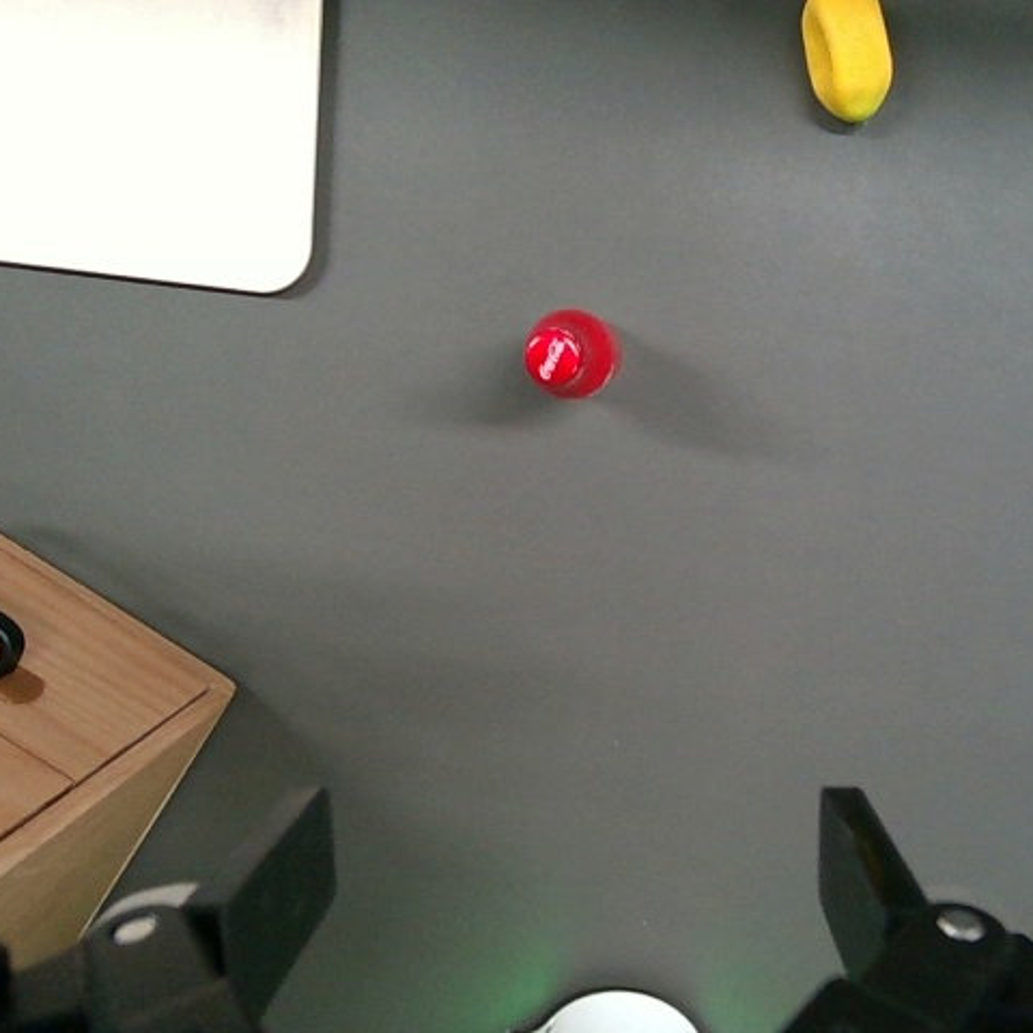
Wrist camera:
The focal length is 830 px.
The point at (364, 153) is 0 millimeters above the table.
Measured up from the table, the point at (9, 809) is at 201 millimeters.
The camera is 597 millimeters above the table.
